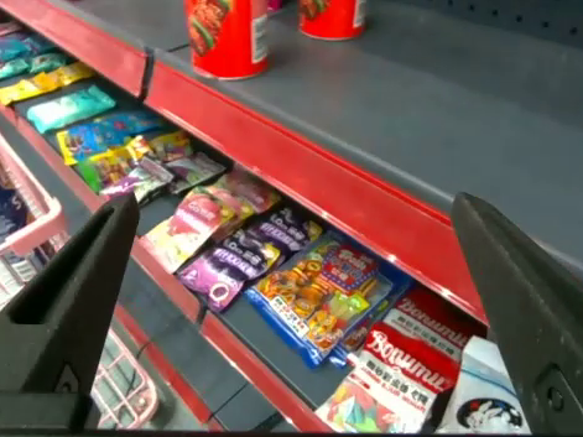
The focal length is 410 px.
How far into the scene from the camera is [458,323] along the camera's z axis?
0.631 metres

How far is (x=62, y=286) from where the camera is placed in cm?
8.6

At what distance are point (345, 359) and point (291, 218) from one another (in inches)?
11.46

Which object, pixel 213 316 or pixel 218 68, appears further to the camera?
pixel 213 316

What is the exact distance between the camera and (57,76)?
1204 mm

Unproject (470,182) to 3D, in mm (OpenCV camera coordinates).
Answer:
(102, -20, 241)

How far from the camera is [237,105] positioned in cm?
29.2

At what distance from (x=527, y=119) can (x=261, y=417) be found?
84.0 centimetres

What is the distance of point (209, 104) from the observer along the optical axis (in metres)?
0.307

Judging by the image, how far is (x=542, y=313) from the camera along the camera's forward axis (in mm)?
87

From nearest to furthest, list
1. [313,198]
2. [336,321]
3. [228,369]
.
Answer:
[313,198], [336,321], [228,369]

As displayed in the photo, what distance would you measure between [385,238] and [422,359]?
377 millimetres

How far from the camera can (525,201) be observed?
23.3 centimetres

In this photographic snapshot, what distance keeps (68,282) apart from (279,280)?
569mm

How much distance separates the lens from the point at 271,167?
282mm

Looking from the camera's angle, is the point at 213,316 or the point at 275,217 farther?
the point at 275,217

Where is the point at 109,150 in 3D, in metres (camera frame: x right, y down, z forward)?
(-0.425, -0.159, 0.926)

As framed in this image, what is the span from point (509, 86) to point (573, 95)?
1.80 inches

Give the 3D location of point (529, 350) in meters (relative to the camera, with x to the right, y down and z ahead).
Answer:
(0.051, 0.029, 0.092)

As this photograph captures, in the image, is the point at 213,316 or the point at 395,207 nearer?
the point at 395,207

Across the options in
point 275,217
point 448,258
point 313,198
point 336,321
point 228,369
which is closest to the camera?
point 448,258

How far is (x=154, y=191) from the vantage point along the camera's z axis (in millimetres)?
821

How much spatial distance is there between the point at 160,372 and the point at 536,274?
1.040 m
